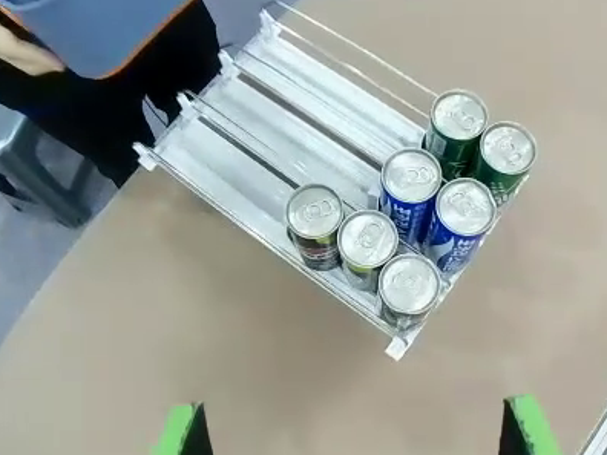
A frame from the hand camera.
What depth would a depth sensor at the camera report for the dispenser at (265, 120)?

25.3 inches

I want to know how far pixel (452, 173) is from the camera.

20.5 inches

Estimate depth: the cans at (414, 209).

18.2 inches

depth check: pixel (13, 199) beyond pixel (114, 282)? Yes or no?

Yes

